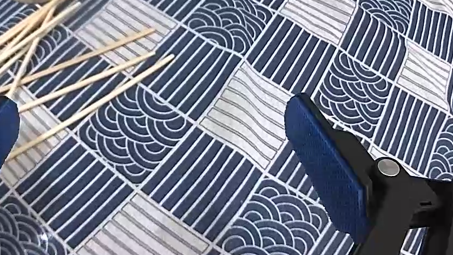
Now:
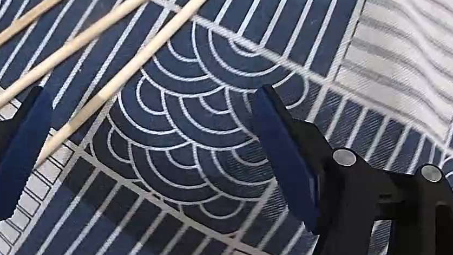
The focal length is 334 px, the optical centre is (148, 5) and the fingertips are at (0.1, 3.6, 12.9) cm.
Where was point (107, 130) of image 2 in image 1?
[87, 125]
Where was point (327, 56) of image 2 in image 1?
[198, 111]
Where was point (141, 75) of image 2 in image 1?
[109, 104]
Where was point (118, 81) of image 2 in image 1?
[97, 104]
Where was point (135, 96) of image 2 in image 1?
[104, 112]
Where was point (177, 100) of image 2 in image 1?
[123, 117]
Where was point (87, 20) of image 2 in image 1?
[88, 75]
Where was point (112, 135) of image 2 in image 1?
[89, 128]
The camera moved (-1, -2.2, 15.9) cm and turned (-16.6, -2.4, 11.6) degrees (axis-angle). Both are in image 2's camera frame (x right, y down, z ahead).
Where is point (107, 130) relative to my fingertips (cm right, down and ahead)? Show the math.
Match in image 1: (87, 125)
Lens distortion: too large to triangulate
Depth by eye ~ 12.8 cm
Right of the camera ~ -1.7 cm
Down from the camera ~ 5.0 cm
From the fingertips = (right, down, depth) - fingertips = (-1.7, 5.0, 12.8) - (0.1, 3.6, 12.9) = (-1.8, 1.4, -0.1) cm
Between the fingers? maybe
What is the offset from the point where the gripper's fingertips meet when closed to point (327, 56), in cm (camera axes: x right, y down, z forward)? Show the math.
Match in image 1: (198, 111)
Lens distortion: too large to triangulate
Depth by eye ~ 11.9 cm
Right of the camera ~ 7.2 cm
Down from the camera ~ 2.0 cm
From the fingertips = (right, down, depth) - fingertips = (7.2, 2.0, 11.9) - (0.1, 3.6, 12.9) = (7.1, -1.6, -1.0) cm
Between the fingers? no
